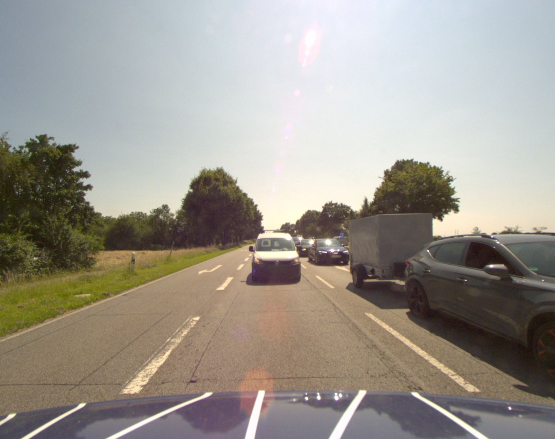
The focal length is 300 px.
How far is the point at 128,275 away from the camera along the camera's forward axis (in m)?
11.7

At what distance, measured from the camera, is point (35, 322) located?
570cm

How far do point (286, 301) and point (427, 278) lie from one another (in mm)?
3558

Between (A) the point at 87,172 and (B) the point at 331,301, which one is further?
(A) the point at 87,172

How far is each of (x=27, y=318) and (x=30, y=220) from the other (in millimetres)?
18537

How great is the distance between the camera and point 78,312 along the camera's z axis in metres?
6.59

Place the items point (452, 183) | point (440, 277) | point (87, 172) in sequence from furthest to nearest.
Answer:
point (452, 183) → point (87, 172) → point (440, 277)

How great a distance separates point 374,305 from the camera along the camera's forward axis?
23.5ft

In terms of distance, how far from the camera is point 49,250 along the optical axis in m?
19.0

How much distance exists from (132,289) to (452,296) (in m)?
9.25

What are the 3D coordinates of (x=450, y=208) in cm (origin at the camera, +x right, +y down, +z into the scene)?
(2048, -122, 3707)

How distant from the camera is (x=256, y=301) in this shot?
770 centimetres

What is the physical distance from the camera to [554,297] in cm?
317

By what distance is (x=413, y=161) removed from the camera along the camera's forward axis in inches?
1729

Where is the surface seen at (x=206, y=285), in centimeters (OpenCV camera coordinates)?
(-260, 241, 1057)

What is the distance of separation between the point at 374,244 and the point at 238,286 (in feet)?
15.8

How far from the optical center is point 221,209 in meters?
46.3

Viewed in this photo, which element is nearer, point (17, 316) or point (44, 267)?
point (17, 316)

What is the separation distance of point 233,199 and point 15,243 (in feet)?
103

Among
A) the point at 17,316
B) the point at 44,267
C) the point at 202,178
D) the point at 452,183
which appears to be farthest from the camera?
the point at 202,178

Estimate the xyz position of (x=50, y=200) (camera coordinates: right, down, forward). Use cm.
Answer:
(-1722, -141, 2178)

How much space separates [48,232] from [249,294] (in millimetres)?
21093

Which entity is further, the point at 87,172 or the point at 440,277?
the point at 87,172
